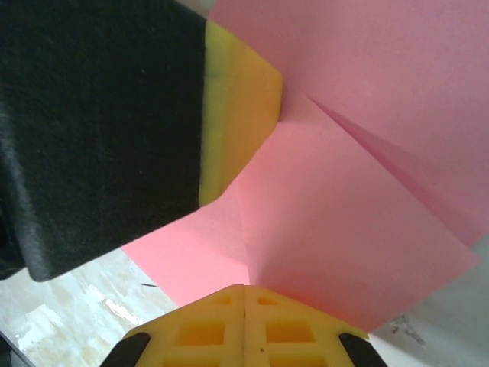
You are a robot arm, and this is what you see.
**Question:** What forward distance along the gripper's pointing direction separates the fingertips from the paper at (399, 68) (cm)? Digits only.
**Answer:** 0.8

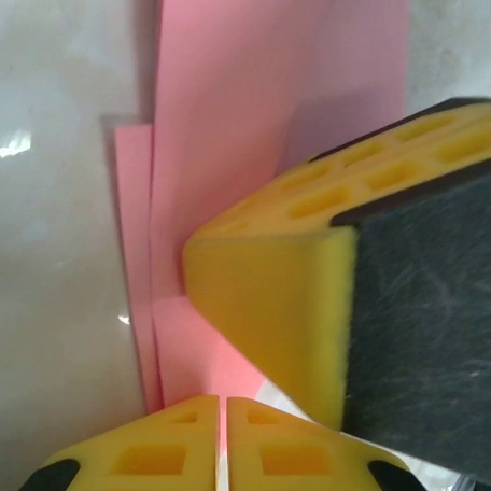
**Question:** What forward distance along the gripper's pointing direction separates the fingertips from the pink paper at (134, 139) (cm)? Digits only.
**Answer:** 1.0

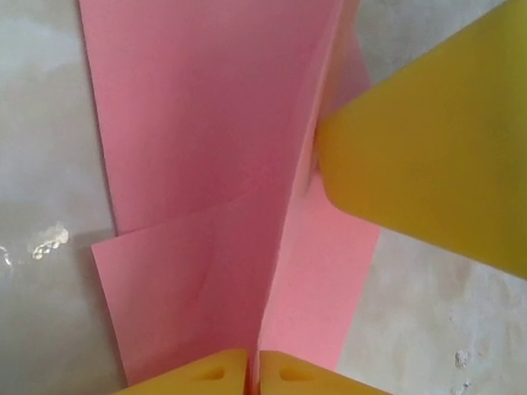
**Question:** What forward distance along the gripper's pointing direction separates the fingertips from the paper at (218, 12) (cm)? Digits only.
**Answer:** 6.2

